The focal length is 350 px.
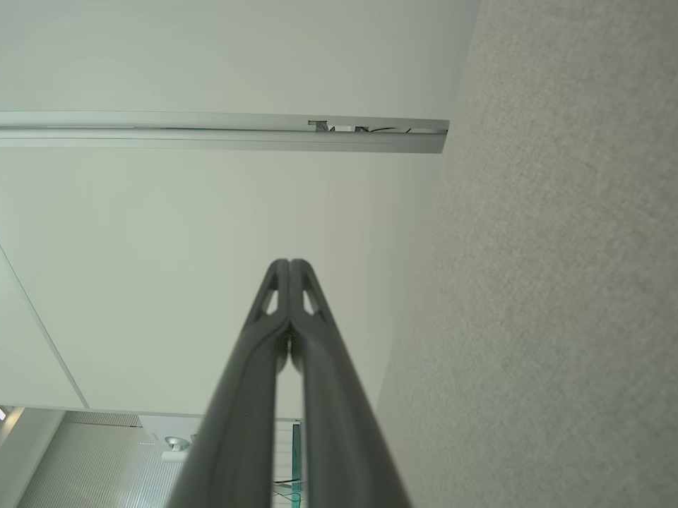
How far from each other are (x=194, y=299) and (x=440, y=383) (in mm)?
689

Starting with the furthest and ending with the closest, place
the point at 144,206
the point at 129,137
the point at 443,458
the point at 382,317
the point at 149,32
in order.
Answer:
the point at 382,317, the point at 144,206, the point at 129,137, the point at 149,32, the point at 443,458

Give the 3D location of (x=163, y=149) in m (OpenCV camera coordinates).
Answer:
(-0.337, -0.202, 0.626)

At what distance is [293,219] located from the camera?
28.96 inches

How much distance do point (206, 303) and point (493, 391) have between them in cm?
75.3

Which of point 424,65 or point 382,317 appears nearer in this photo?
point 424,65

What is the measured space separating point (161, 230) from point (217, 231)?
4.98 inches

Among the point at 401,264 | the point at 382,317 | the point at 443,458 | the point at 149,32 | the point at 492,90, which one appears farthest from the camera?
the point at 382,317

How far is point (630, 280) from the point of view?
16.2 cm

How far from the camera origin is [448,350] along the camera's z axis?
0.332 meters

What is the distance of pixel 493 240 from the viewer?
0.866 ft

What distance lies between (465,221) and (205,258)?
0.632 meters

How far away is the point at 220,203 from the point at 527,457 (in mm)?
641

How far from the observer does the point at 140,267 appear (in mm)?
782

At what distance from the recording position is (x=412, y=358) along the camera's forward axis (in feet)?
1.445

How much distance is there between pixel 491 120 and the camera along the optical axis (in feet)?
0.905

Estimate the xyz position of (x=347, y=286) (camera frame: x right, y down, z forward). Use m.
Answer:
(0.018, 0.078, 0.860)

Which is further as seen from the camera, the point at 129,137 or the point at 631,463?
the point at 129,137

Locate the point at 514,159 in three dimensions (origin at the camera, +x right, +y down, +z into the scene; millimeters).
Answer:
(116, -63, 244)

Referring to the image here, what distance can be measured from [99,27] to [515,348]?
0.705m

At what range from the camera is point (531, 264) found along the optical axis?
0.733 ft

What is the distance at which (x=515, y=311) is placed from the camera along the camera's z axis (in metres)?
0.236

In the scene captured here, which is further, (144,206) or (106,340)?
(106,340)
